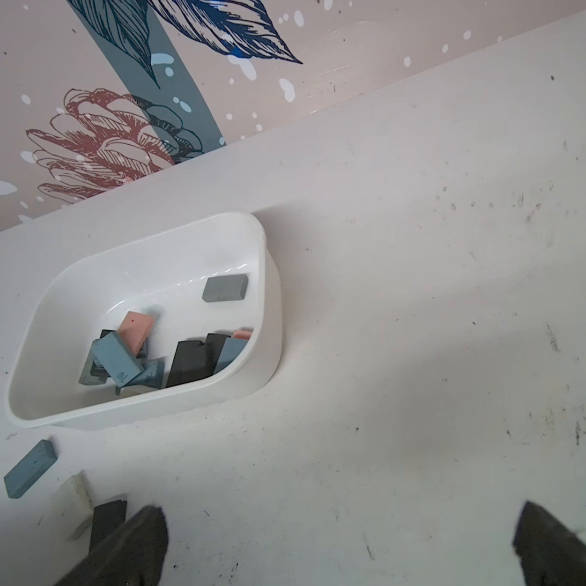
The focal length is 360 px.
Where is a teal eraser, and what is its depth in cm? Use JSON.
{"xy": [124, 367], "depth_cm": 33.9}
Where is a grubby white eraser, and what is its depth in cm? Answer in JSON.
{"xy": [70, 501], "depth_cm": 31.1}
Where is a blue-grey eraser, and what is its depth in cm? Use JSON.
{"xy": [42, 457], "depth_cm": 34.2}
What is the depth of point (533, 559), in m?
0.087
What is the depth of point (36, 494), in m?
0.337
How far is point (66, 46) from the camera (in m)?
0.431
